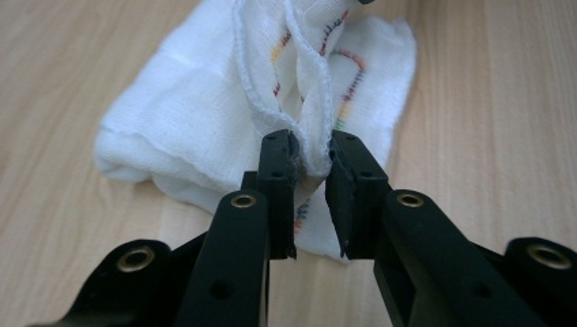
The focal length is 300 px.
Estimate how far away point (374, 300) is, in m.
0.124
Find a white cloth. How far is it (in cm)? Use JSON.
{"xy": [263, 67], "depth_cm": 11.2}
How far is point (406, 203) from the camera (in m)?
0.073
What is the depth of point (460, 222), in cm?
13.3
